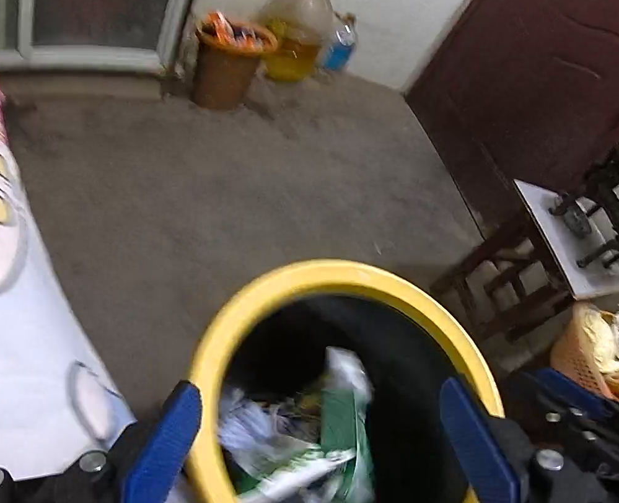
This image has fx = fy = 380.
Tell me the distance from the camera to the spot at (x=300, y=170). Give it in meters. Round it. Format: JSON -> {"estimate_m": 1.19}
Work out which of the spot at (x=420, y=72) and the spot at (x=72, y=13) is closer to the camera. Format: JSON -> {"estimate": "spot at (x=72, y=13)"}
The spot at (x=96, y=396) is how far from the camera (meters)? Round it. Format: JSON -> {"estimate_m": 0.18}
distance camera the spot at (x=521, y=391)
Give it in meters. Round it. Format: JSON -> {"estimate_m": 0.19}
